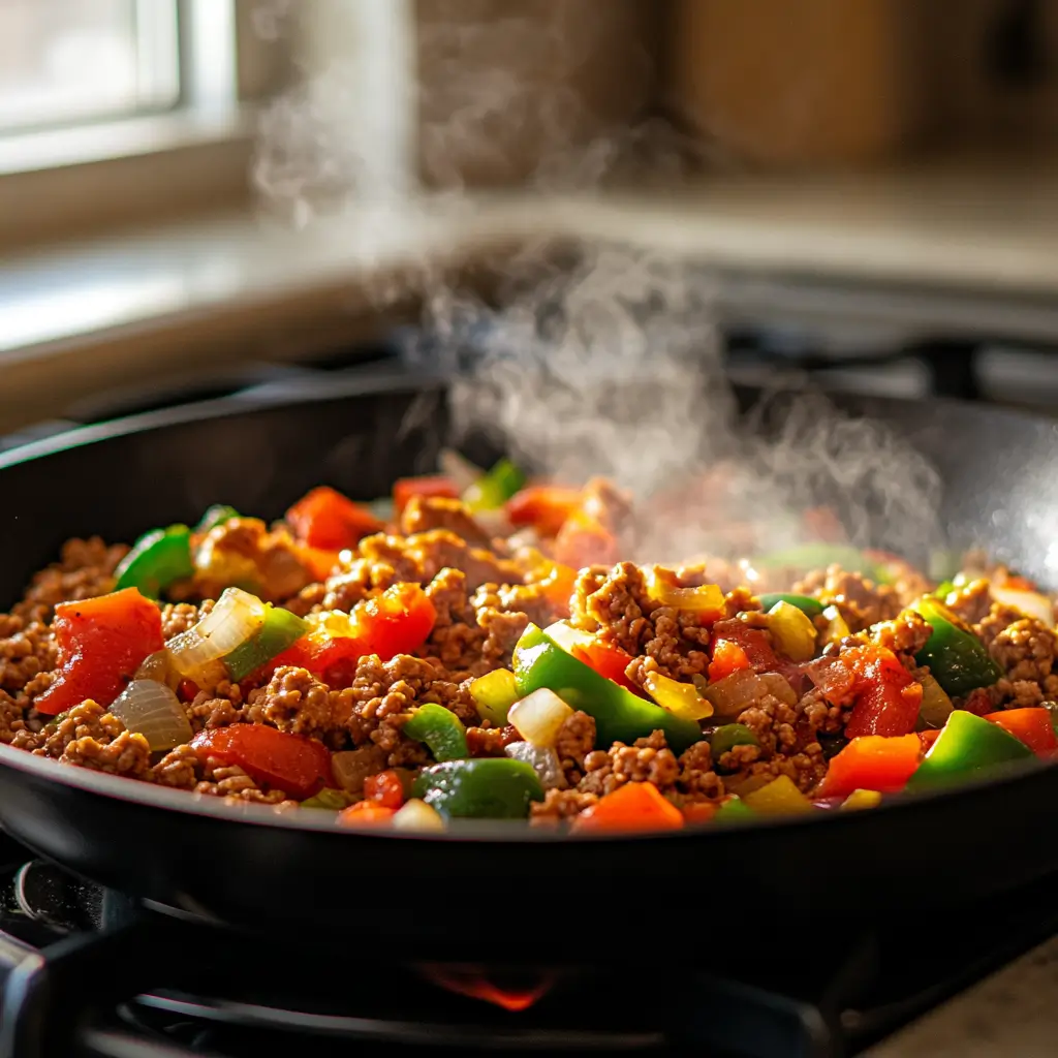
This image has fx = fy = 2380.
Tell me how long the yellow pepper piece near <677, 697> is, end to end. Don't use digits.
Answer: eighteen millimetres
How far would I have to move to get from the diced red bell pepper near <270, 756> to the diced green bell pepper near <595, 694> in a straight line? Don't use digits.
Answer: seventy-seven millimetres
